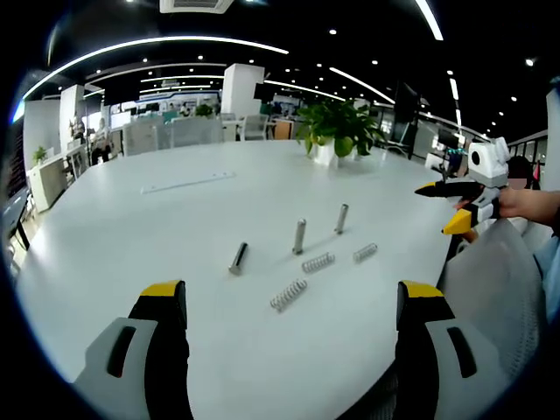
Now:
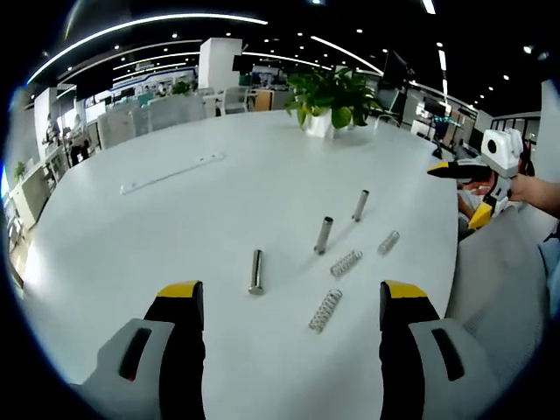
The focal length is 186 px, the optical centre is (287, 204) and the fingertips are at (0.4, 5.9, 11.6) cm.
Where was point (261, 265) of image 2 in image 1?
[244, 254]
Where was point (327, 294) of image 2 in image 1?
[293, 282]
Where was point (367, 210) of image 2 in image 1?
[351, 226]
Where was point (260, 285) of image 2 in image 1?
[239, 267]
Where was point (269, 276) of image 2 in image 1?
[249, 264]
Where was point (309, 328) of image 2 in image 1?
[270, 306]
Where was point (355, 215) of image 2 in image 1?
[338, 228]
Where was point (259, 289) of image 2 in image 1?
[238, 270]
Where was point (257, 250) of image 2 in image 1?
[244, 243]
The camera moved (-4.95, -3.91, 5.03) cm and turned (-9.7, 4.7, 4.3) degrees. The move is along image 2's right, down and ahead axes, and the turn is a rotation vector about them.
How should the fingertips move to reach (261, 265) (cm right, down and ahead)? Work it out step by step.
In image 1: (244, 254)
Lens distortion: small
Without the rotation = (244, 254) rotated by (9.7, -4.7, -4.3) degrees = (232, 226)
Disparity in y = 226 - 265 = -39 px
Pixels from centre = 226 - 204 = 22 px
Depth = (focal length · move down - pixels from centre · move ahead) / disparity = (186 · (-3.91) - 22 · 5.03) / (-39) = (-727.26 - 110.66) / (-39) = -837.92 / (-39) = 21.5 cm
Right of the camera ≈ -3.1 cm
Down from the camera ≈ 7.4 cm
Offset = (right, down, depth) - fingertips = (-3.1, 7.4, 21.5) - (0.4, 5.9, 11.6) = (-3.5, 1.5, 9.9) cm
Between the fingers? no
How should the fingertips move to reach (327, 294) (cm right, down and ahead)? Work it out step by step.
In image 1: (293, 282)
Lens distortion: too large to triangulate
Estimated depth ≈ 19.4 cm
Right of the camera ≈ 4.7 cm
Down from the camera ≈ 10.5 cm
Offset = (right, down, depth) - fingertips = (4.7, 10.5, 19.4) - (0.4, 5.9, 11.6) = (4.3, 4.6, 7.8) cm
Between the fingers? no
